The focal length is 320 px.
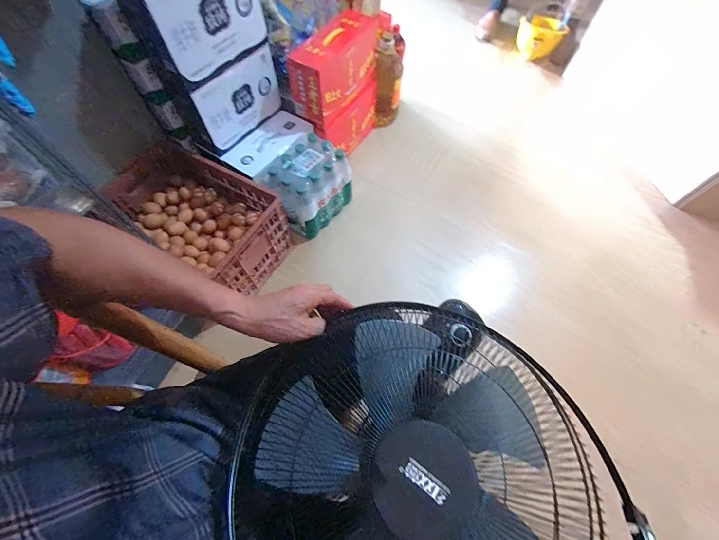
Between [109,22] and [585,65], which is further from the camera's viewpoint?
[585,65]

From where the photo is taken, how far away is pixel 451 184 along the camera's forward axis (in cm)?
132.4

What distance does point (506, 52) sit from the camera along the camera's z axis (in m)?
1.72

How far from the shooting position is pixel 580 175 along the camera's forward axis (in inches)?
53.85

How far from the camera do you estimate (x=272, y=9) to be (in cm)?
94.9

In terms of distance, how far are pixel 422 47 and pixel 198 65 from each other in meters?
1.12

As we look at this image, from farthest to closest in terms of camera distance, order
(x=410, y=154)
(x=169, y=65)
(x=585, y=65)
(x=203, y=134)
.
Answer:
(x=585, y=65), (x=410, y=154), (x=203, y=134), (x=169, y=65)

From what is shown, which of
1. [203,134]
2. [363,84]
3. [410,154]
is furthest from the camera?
[410,154]

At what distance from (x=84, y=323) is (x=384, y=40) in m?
1.26

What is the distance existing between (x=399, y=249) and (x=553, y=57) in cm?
126.5

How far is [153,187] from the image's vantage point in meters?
1.01

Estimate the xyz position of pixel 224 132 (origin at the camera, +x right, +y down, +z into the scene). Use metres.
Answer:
(-0.433, -0.440, 1.013)

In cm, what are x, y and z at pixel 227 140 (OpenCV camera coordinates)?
(-43.1, -42.4, 103.1)

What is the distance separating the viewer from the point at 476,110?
1477mm

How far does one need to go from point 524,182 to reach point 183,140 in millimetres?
1302

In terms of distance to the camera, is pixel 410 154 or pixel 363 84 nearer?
pixel 363 84

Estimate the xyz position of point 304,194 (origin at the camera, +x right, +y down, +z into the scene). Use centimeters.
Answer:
(-16.6, -22.9, 95.8)

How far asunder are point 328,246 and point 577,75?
4.917ft

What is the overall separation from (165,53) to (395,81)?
0.83 m

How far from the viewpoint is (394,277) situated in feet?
4.22

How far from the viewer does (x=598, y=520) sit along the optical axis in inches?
13.26

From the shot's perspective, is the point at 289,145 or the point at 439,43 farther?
the point at 439,43

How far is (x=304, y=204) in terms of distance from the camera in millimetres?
982
